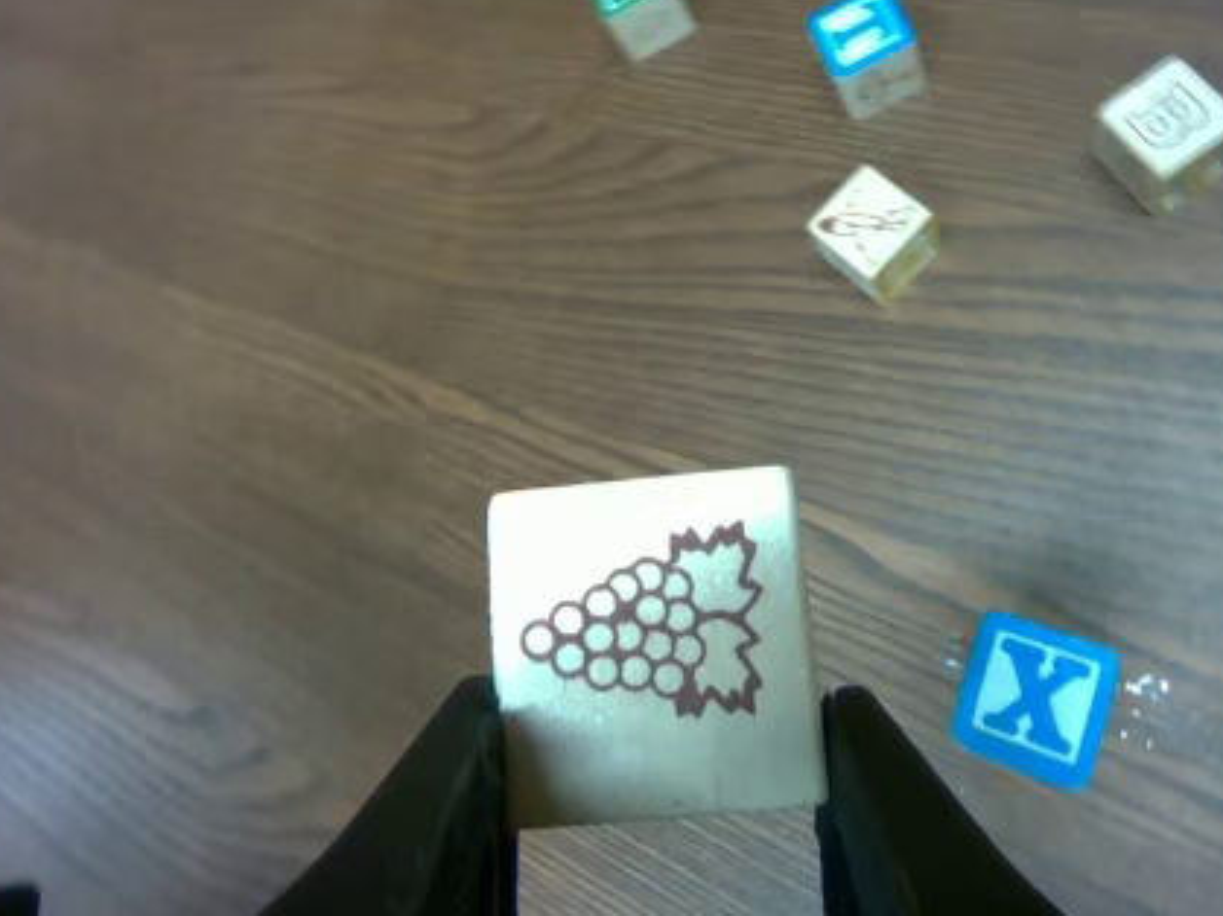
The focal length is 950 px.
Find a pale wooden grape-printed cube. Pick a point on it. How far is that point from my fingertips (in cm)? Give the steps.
Where the fingertips would meet: at (695, 735), depth: about 9.5 cm
Pale wooden grape-printed cube: at (652, 614), depth: about 8.7 cm
Ahead = object depth - fingertip depth = 8.7 - 9.5 = -0.8 cm
Right of the fingertips: about -0.4 cm
Down from the fingertips: about -1.4 cm
Distance = sqrt(ahead^2 + right^2 + down^2) = sqrt((-0.8)^2 + (-0.4)^2 + (-1.4)^2) = 1.7 cm
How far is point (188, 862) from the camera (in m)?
0.379
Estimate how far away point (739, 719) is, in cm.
8.5
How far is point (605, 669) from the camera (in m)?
0.087
